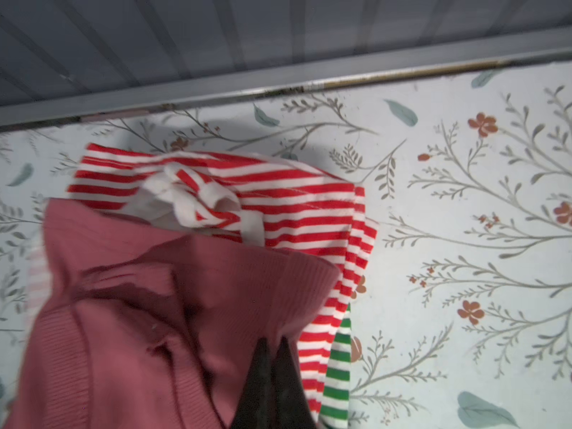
Give me the range from the camera to the pink garment @ (151, 296).
Answer: Approx. 11.7 centimeters
Point (323, 184) and point (418, 302): which one is nearer to the camera?
Answer: Point (323, 184)
Give me the depth of point (59, 403).
Answer: Approx. 10.7 centimeters
Is point (138, 85) located more distant from the camera compared to point (382, 241)? Yes or no?
Answer: Yes
Give me the direct distance from point (235, 242) to the pink garment @ (151, 296).
Answer: Approx. 4.9 centimeters
Estimate the distance from the camera to point (544, 375).
Answer: Approx. 15.6 centimeters
Work out how far point (59, 403) is from point (544, 375).
Answer: Approx. 26.8 centimeters
